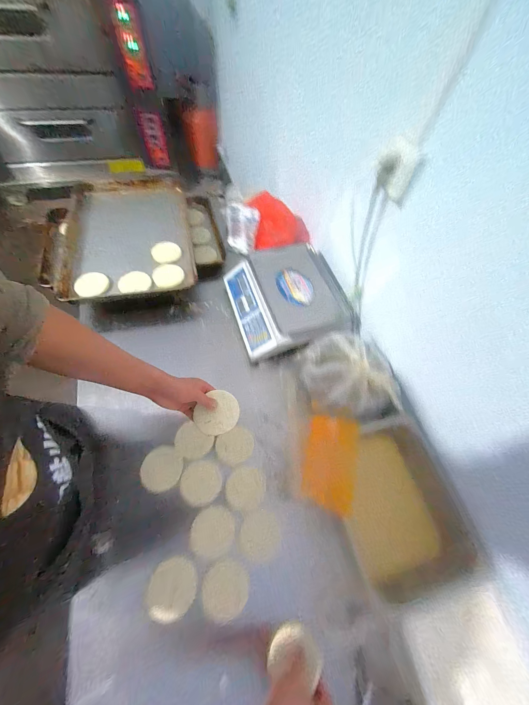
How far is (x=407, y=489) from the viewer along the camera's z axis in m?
0.601

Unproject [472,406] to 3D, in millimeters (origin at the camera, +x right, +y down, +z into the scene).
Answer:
(479, 125, 583)

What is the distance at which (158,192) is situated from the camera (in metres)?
1.066

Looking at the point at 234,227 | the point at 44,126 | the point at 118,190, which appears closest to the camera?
the point at 234,227

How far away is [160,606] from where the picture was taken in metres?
0.485

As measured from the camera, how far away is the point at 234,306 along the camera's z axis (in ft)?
2.751

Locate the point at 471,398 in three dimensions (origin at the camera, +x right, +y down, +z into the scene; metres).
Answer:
(0.480, 0.107, 0.587)

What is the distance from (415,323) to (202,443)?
0.635 meters

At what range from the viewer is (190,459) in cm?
63.2

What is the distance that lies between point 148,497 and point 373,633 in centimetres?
52.0

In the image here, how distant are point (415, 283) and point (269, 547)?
701 millimetres

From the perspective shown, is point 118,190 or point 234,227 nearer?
point 234,227

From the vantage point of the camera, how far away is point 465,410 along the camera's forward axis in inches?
23.13

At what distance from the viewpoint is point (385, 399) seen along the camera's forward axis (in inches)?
24.21

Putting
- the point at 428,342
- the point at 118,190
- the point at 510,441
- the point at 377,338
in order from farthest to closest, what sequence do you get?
the point at 118,190
the point at 377,338
the point at 428,342
the point at 510,441

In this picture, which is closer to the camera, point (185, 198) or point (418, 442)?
point (418, 442)

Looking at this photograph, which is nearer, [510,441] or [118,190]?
[510,441]

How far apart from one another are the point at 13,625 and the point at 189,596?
266mm

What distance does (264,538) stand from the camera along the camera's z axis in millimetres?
551

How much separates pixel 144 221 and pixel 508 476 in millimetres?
1512

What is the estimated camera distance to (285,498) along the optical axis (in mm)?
602

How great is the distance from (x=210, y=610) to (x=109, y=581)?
21.5cm

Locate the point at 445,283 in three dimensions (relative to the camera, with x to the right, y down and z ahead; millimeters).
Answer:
(426, -163, 595)
